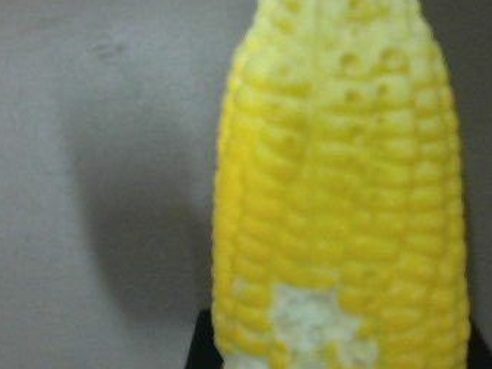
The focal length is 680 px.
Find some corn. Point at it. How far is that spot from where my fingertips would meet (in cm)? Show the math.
Where the fingertips would meet: pixel (330, 348), depth ≈ 16.0 cm
Corn: pixel (340, 308), depth ≈ 10.9 cm
Forward = object depth − fingertip depth = 10.9 − 16.0 = -5.1 cm
Right of the fingertips ≈ -0.2 cm
Down from the fingertips ≈ -2.5 cm
Straight-line distance = √(forward² + right² + down²) = √((-5.1)² + (-0.2)² + (-2.5)²) = 5.7 cm
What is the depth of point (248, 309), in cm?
11.4
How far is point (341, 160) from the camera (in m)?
0.11
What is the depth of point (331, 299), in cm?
10.9
